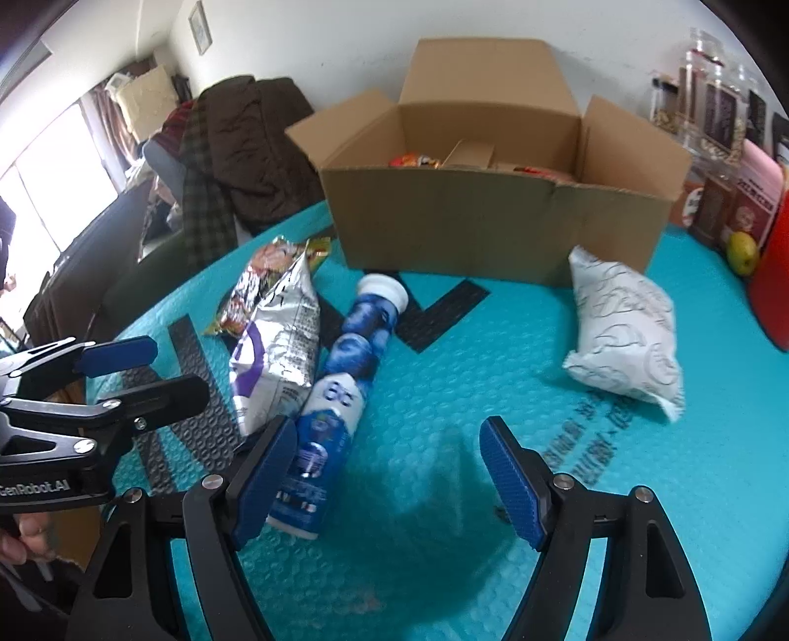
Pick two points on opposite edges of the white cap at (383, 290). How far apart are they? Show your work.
Actual size ≈ 3.1 cm
Edges: (359, 280), (407, 300)
Size in the image = √((407 - 359)² + (300 - 280)²) = 52 px
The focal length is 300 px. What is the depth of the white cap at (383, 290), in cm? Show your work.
Depth = focal length · actual size / size in the image = 300 · 3.1 / 52 = 17.9 cm
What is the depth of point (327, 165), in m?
0.180
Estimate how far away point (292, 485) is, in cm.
11.2
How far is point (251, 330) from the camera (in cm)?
13.2
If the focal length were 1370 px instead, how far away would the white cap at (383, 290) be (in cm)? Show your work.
Depth = focal length · actual size / size in the image = 1370 · 3.1 / 52 = 81.7 cm
